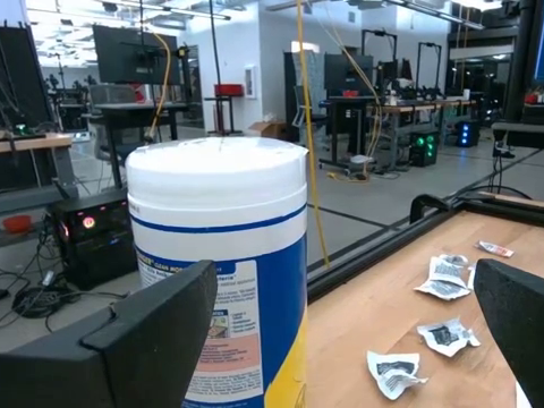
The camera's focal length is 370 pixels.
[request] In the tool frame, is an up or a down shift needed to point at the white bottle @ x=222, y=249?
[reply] down
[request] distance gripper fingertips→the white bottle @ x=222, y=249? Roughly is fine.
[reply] around 0.09 m
